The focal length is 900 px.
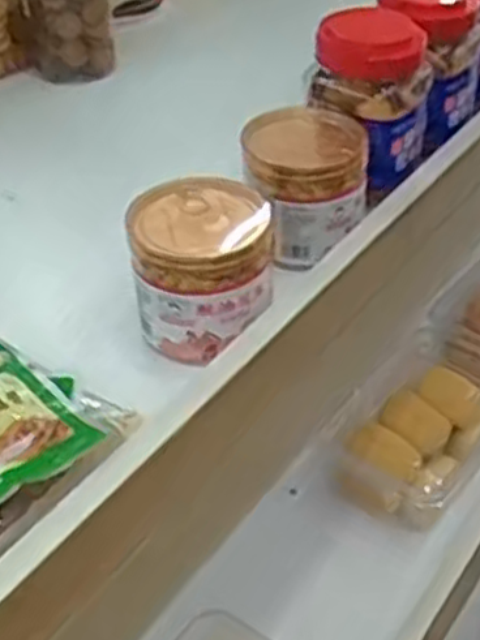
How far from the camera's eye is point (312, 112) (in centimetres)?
74.2

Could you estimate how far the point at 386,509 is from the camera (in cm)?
86.5

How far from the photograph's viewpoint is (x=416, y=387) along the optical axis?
0.904 m

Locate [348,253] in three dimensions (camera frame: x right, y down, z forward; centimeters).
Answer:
(8.9, -5.5, 72.3)

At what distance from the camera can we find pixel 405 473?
32.98 inches

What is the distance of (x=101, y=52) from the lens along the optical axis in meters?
1.020

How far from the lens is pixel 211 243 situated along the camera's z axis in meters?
0.602

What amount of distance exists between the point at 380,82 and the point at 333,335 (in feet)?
0.758

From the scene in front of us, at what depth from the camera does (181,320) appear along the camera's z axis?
24.28 inches

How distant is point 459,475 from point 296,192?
1.163 ft

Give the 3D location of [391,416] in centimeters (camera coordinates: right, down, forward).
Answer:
(15.1, 9.4, 88.0)

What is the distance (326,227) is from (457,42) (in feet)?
0.751

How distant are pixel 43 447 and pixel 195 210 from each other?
0.645 feet

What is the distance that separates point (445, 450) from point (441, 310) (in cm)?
17.8

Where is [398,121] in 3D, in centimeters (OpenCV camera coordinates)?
(13.2, -16.5, 72.9)

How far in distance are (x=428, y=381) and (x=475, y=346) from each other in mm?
74

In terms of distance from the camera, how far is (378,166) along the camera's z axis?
2.458 feet

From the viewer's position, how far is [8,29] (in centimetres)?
100.6
